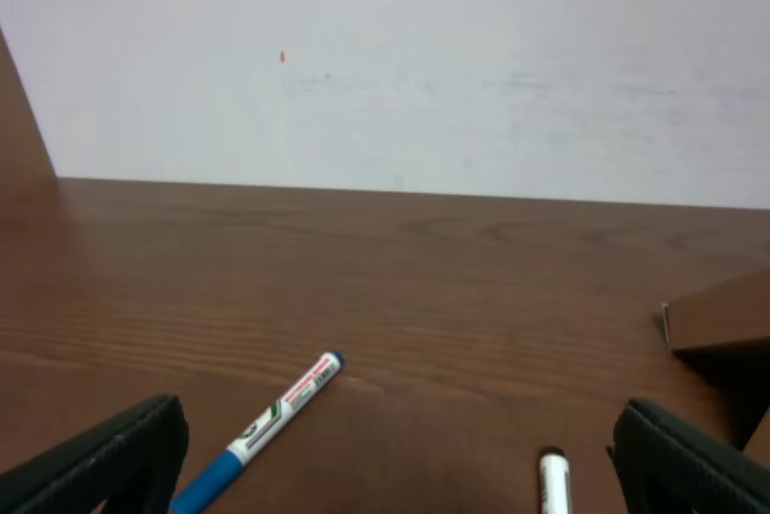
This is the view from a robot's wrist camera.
Please give the horizontal and the vertical move that line up the jaws with the blue marker. Roughly is fine.

Left: 4 inches, down: 6 inches.

Report the distance the blue marker lies ahead of the fingertips along the gripper's heading. Roughly is fine.

5 inches.

